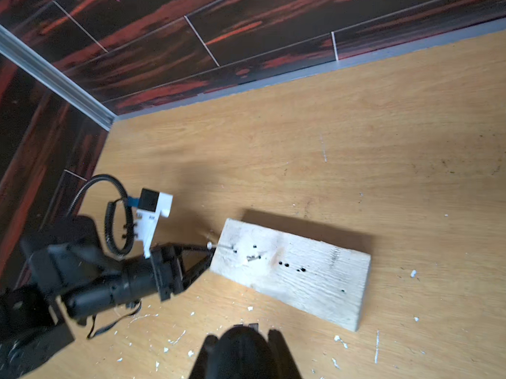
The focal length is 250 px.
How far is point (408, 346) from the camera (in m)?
0.26
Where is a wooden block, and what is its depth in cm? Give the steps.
Pixel: (314, 275)
Edges: (218, 246), (363, 293)
Span in the image = sqrt((363 - 218)^2 + (293 - 246)^2) = 152 px
True span: about 19.5 cm
Distance from the camera = focal length * true span / span in the image = 250 * 19.5 / 152 = 32.1 cm
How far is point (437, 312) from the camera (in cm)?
26.0
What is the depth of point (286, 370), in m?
0.07
